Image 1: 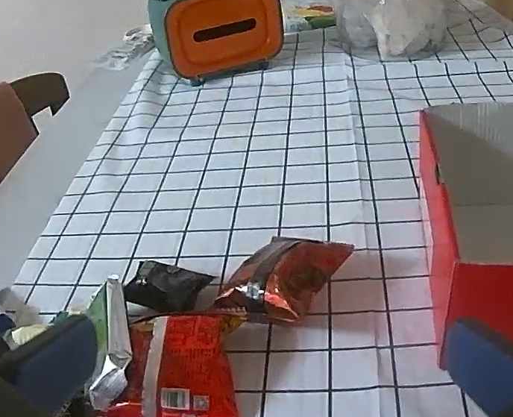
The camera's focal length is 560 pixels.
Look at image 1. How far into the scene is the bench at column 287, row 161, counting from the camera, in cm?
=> about 64.0 centimeters
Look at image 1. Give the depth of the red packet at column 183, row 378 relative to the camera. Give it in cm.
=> about 37.6 centimeters
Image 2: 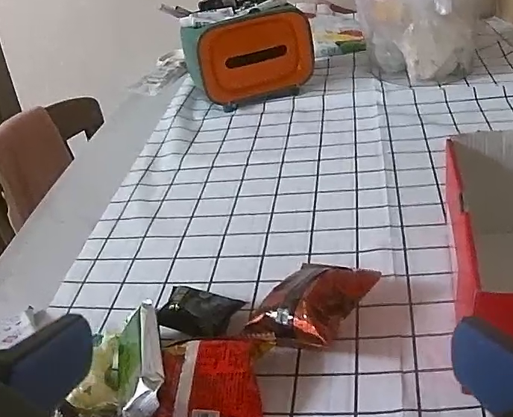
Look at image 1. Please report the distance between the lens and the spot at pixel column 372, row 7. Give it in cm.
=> about 80.9 centimeters
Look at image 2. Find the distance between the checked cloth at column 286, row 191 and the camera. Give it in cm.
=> about 66.0 centimeters
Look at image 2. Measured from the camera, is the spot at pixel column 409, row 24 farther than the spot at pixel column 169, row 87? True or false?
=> false
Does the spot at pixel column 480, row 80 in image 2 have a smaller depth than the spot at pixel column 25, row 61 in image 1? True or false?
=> true
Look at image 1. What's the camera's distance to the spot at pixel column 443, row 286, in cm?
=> about 36.3 centimeters
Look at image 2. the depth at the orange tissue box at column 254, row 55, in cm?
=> about 84.1 centimeters
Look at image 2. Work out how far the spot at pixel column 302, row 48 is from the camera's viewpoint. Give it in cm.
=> about 85.8 centimeters
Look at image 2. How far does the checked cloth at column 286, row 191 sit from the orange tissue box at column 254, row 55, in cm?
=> about 28.5 centimeters
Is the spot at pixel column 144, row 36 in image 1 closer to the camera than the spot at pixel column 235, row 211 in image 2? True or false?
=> false
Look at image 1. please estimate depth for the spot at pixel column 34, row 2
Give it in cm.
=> about 123.1 centimeters
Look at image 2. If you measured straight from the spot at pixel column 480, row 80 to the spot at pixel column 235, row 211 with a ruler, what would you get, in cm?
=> about 48.5 centimeters
